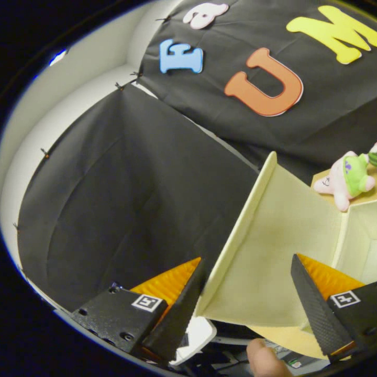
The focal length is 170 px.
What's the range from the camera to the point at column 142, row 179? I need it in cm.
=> roughly 76.9 centimeters
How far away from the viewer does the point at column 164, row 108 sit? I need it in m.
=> roughly 0.870 meters
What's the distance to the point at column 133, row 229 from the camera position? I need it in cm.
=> roughly 70.8 centimeters
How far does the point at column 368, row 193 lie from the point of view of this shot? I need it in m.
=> roughly 0.275 meters
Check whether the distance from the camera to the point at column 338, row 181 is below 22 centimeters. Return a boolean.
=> false
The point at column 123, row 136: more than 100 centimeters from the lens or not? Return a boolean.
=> false
